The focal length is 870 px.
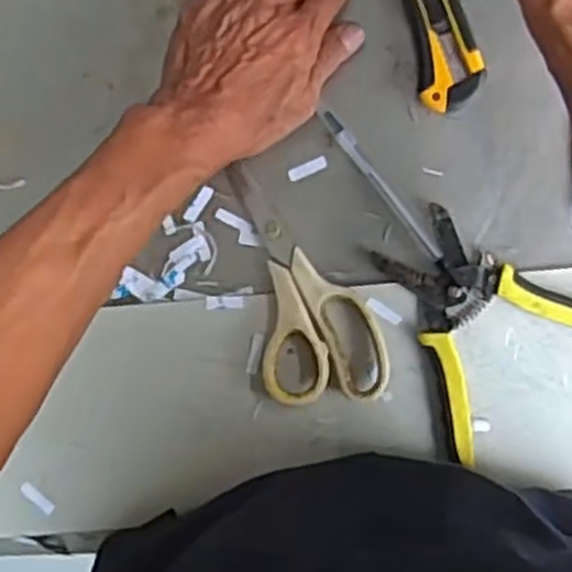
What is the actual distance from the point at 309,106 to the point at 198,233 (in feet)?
0.376

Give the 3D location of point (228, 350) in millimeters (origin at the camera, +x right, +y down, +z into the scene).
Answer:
(-36, 40, 560)

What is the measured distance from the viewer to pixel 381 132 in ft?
1.789

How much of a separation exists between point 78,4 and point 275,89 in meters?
0.166

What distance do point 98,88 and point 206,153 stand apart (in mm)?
129

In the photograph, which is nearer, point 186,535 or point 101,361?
point 186,535

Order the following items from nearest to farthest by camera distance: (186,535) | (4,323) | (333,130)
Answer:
1. (4,323)
2. (186,535)
3. (333,130)

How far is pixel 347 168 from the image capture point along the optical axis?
1.796ft

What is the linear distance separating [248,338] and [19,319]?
0.619 feet

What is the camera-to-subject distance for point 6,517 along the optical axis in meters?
0.573

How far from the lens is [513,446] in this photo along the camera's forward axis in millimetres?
552

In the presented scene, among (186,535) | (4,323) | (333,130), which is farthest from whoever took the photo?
(333,130)

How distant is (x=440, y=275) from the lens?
21.24 inches

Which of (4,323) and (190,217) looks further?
(190,217)

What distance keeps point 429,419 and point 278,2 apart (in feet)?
0.890

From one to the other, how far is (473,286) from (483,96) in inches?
4.76

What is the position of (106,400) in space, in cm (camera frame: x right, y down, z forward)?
(-11.3, 7.2, 57.6)

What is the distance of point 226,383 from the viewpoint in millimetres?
565

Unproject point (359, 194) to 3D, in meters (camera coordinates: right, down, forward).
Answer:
(0.047, -0.059, 0.550)

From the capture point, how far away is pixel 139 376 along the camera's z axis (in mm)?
572

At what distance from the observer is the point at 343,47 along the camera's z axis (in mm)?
513

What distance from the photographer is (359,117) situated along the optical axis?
0.548 meters

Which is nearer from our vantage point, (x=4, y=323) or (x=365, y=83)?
(x=4, y=323)
